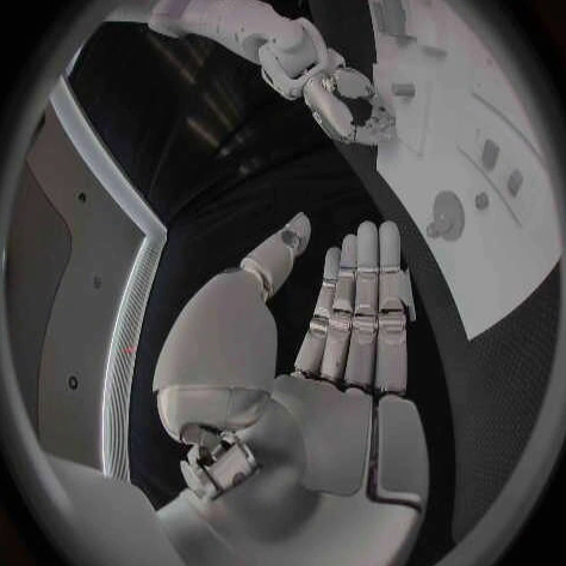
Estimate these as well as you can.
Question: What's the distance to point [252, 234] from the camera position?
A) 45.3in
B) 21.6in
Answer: A)

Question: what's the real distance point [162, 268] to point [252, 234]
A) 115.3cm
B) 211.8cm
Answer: A)

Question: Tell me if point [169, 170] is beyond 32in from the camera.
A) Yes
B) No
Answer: A)

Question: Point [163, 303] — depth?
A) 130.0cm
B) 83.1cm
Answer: A)

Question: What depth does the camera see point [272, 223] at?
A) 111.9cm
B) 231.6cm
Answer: A)

